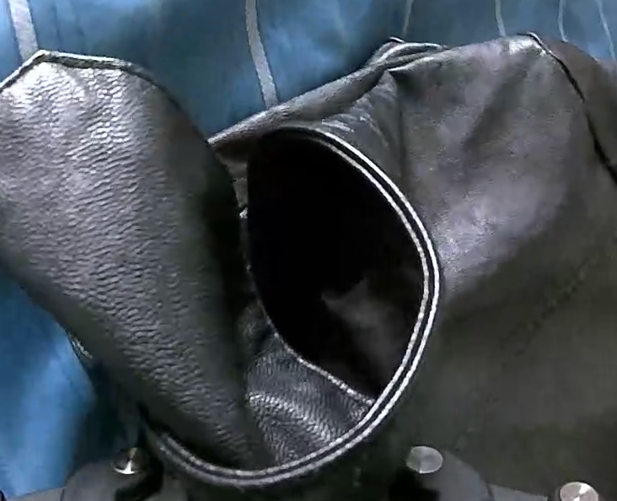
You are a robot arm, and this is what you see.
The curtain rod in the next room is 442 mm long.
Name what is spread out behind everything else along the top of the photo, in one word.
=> Fabric
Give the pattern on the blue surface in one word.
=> Stripes
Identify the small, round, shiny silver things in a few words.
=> Metal studs or screw heads
Given 4.6 centimetres, is the point at (99, 225) nearer the camera than that?
=> No.
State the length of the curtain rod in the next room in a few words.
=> 442 mm
What is the distance between point (13, 47) and the point at (99, 225), measured point to point? Measure in centimetres. Tell me briefly.
=> Around 5.3 centimetres, point to point.
How far does point (13, 47) lie from the point of view of this shot? Measure in centimetres. Tell me briefly.
=> About 8.8 centimetres from the camera.
